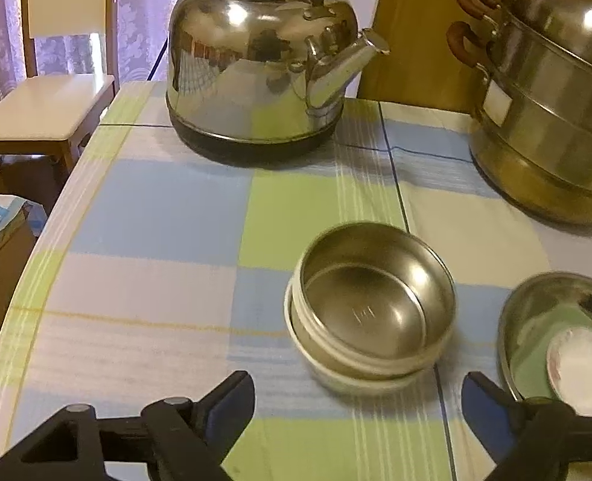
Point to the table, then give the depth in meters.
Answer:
[142,278], 0.395 meters

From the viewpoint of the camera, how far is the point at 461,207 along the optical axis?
0.506m

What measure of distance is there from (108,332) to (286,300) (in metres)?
0.160

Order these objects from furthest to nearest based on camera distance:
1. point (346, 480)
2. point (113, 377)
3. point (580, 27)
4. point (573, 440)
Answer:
point (580, 27) → point (113, 377) → point (346, 480) → point (573, 440)

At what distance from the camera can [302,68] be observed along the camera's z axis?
0.439 meters

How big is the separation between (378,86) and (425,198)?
0.230 m

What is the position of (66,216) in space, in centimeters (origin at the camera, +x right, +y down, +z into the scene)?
(-24.6, -2.9, 43.6)

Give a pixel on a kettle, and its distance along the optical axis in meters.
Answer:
(262,74), 0.439 meters

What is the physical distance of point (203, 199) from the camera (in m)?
0.473

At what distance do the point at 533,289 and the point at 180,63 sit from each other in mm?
434

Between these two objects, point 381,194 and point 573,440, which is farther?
point 381,194

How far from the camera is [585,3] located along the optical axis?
35.0cm

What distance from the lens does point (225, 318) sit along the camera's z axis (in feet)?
1.232

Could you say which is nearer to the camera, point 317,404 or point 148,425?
point 148,425

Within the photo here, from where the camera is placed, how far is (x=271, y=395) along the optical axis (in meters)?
0.332

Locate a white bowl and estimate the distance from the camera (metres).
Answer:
[353, 379], 0.282 metres

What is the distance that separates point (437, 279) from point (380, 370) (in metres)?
0.091

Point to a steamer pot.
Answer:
(582, 104)

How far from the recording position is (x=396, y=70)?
0.626 metres

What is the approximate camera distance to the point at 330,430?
1.036 ft

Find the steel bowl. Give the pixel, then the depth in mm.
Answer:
(370, 303), 339 mm

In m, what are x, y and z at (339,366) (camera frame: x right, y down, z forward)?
(0.027, 0.080, 0.279)
